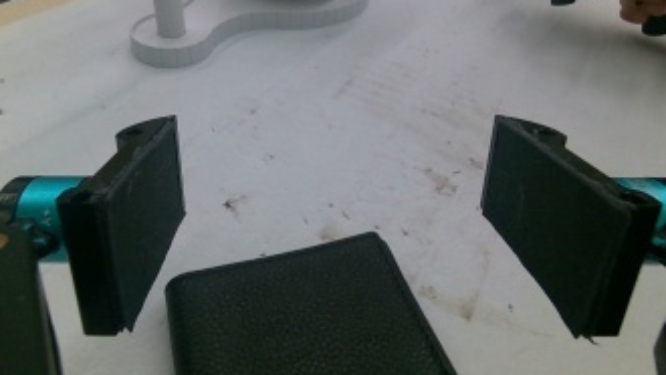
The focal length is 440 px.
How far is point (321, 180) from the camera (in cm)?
23.8
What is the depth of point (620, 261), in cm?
7.0
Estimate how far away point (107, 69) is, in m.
0.298
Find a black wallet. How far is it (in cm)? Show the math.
Position in the image: (301, 315)
Opposite edges: (168, 306), (416, 306)
Size in the image = 416 - 168 = 248 px
True size ~ 9.4 cm
Depth = focal length * true size / size in the image = 440 * 9.4 / 248 = 16.7 cm
